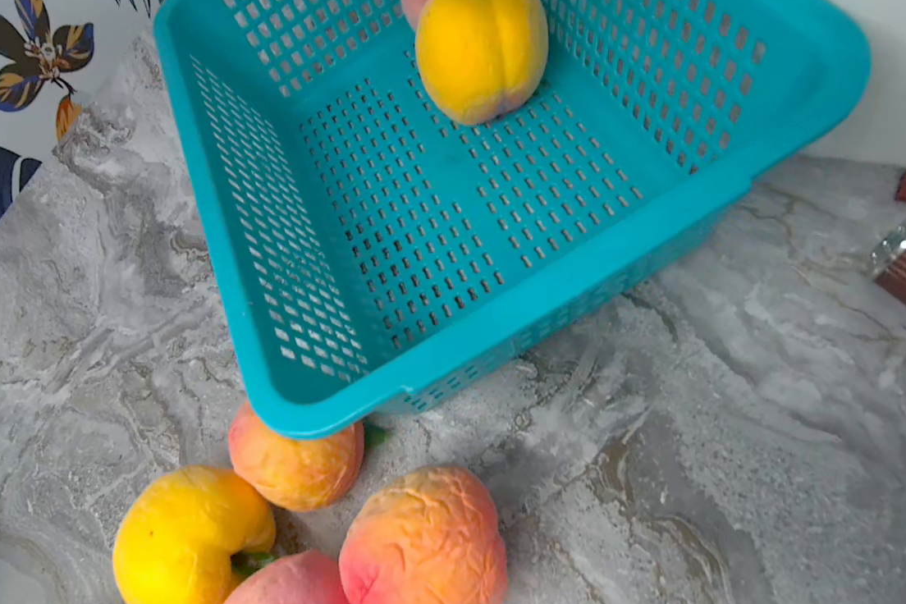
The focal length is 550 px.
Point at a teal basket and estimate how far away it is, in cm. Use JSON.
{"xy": [411, 242], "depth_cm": 36.5}
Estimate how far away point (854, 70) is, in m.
0.188
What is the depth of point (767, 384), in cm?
25.9
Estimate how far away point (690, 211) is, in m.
0.192
